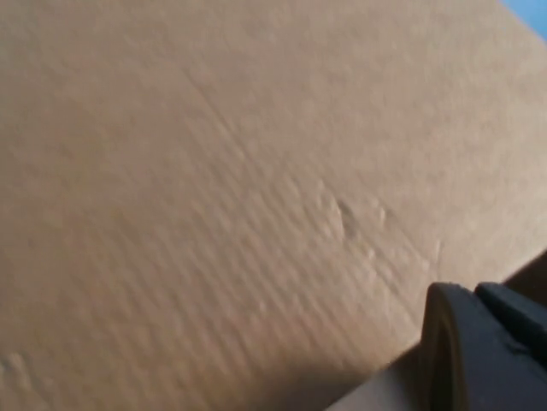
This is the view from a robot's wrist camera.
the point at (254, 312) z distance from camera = 0.135 m
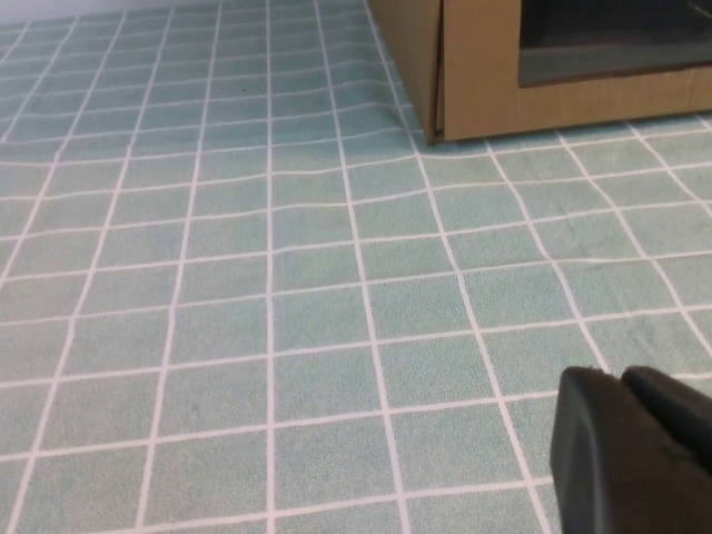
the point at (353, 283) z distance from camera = 0.340 m
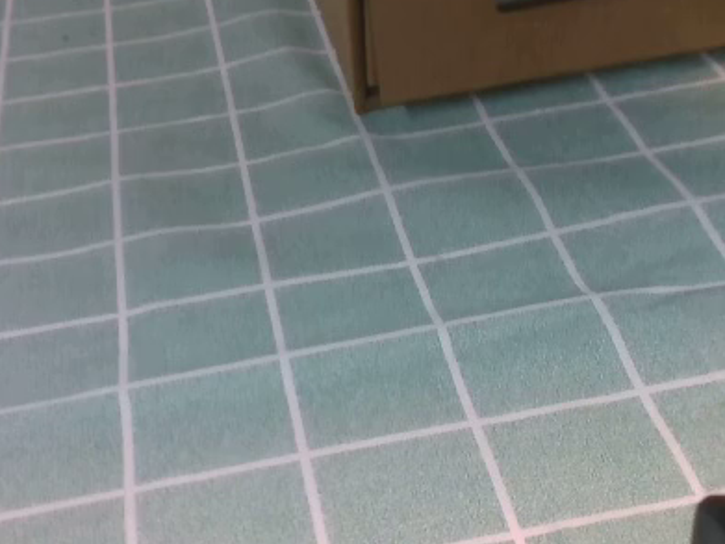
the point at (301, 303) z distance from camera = 0.352 m
